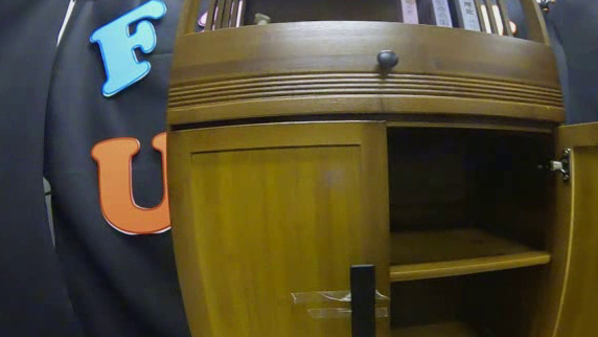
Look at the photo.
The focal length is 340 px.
what is distance of the shelf @ [466, 252] to the camera
Round it.
Answer: 43 centimeters.
what is distance of the wooden shoe cabinet @ [362, 76] to the camera
Round it.
Answer: 38 centimeters.
what is distance of the black handle @ [363, 310] to the camera
Round it.
Answer: 35 centimeters.
